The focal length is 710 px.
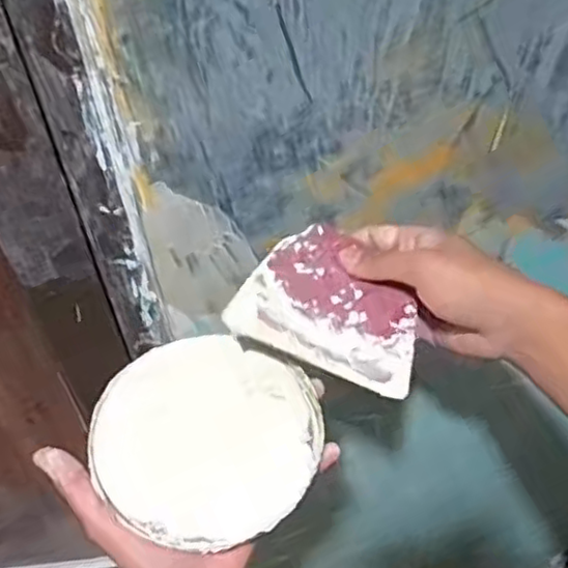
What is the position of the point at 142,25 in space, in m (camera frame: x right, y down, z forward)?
(-0.085, -0.154, 0.434)

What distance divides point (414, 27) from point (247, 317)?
208 millimetres

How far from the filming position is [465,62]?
472 mm

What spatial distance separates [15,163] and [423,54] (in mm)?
290

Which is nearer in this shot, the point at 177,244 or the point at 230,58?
the point at 230,58

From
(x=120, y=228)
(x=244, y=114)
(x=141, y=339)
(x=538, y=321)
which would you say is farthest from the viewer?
(x=141, y=339)

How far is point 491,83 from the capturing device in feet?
1.594

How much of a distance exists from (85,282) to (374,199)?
25.6 cm

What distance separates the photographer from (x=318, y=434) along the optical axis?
0.450m

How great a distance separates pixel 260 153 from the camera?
1.673 ft

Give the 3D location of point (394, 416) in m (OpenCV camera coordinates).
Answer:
(0.126, 0.152, 0.800)

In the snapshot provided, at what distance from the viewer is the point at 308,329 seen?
457mm

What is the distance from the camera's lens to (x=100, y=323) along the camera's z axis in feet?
2.116

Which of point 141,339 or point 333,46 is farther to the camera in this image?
point 141,339

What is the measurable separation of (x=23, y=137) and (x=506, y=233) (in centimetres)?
37.9

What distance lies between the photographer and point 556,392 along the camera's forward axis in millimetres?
444

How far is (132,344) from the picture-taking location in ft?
2.167

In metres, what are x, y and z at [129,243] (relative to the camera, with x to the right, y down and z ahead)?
(-0.123, -0.032, 0.563)

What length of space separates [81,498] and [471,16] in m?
0.383

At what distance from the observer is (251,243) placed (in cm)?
57.6

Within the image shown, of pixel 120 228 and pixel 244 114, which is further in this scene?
pixel 120 228

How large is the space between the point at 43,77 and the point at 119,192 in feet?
0.317

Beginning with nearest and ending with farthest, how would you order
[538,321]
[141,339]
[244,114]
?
1. [538,321]
2. [244,114]
3. [141,339]
